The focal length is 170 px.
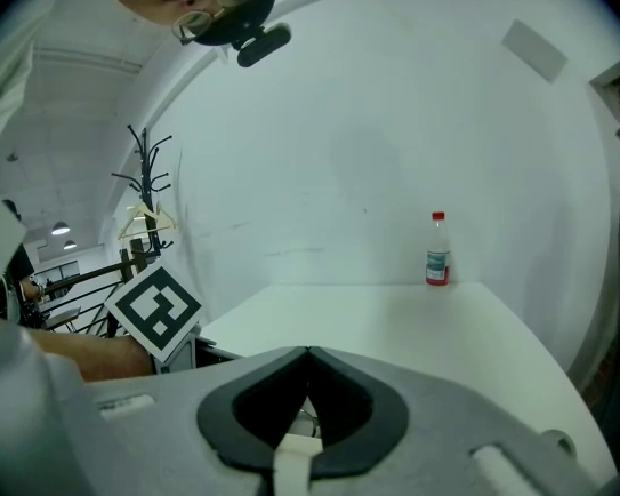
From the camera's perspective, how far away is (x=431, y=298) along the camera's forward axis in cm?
41.5

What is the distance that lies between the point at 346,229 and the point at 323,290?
236 millimetres

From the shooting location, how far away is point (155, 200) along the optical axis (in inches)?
42.07

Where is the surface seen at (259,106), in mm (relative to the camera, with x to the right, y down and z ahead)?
(-223, -638, 642)

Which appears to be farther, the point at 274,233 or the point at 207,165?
the point at 207,165

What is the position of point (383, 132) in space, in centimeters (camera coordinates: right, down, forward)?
(23.8, -38.1, 48.4)

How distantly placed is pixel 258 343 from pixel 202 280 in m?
0.91

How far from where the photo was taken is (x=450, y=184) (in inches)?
16.94

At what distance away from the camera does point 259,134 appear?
66.6cm

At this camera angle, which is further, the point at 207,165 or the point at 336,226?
the point at 207,165

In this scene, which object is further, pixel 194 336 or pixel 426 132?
pixel 426 132

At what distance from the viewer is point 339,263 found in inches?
24.48

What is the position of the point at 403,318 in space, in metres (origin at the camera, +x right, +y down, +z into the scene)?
(0.224, 0.166, 0.362)

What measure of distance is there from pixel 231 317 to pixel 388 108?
34.20 inches

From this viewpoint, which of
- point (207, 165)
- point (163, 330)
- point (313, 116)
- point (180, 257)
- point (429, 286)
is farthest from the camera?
point (180, 257)

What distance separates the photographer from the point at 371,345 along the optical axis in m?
0.30

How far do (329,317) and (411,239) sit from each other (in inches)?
14.00

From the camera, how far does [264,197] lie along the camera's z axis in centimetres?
71.1

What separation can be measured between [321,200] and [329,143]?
208 millimetres

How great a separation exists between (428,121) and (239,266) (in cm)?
99.8

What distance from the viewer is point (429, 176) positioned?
0.45 metres

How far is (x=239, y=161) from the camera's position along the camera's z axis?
2.414 feet

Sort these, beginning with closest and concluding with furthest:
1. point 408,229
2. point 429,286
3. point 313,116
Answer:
1. point 429,286
2. point 408,229
3. point 313,116
